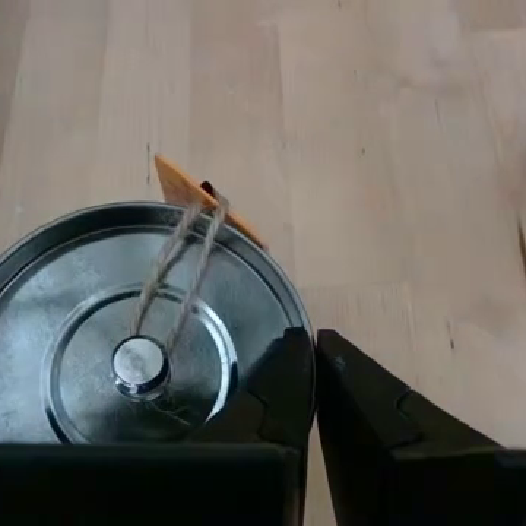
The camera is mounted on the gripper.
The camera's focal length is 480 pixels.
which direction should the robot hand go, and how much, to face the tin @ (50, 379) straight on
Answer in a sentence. It needs 65 mm left and 13 mm down.
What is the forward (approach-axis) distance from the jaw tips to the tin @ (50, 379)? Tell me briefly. 8 mm.
